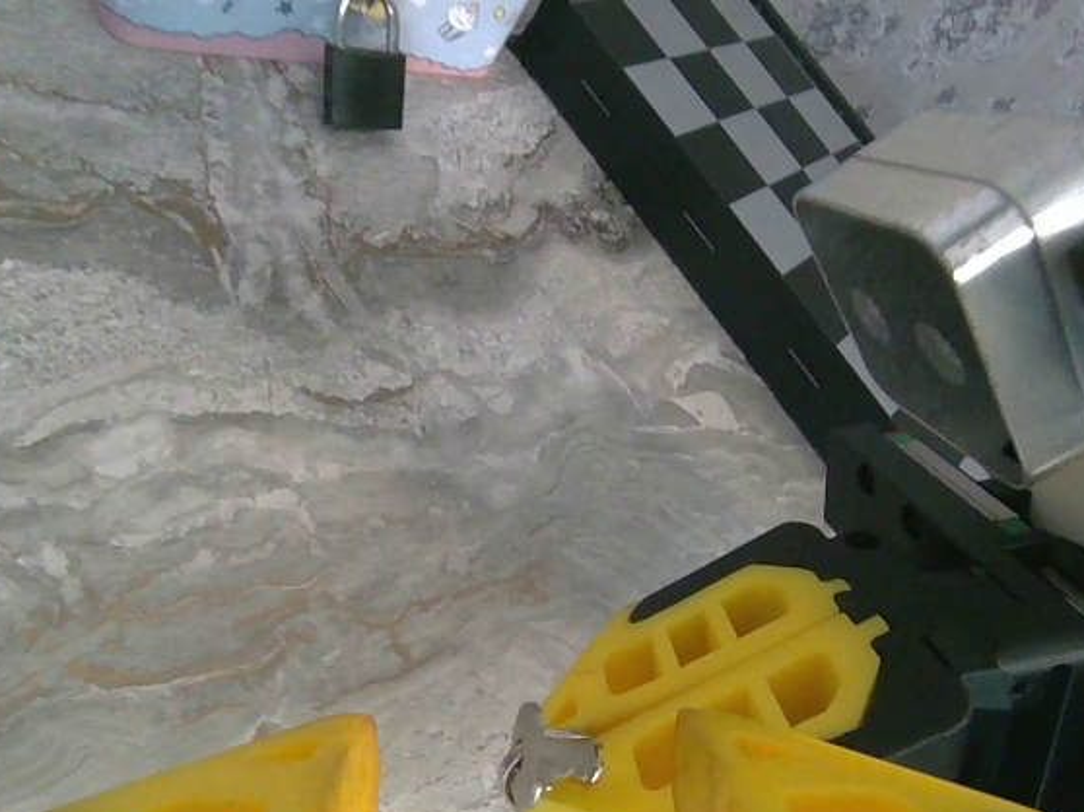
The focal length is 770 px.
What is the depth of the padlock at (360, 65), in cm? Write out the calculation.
Physical size ≈ 3.1 cm
Opposite edges: (325, 65), (405, 65)
Apparent size = 405 - 325 = 80 px
Distance = focal length · physical size / apparent size = 770 · 3.1 / 80 = 29.8 cm
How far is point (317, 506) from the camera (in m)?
0.233
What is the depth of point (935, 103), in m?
0.502
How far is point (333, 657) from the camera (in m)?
0.217
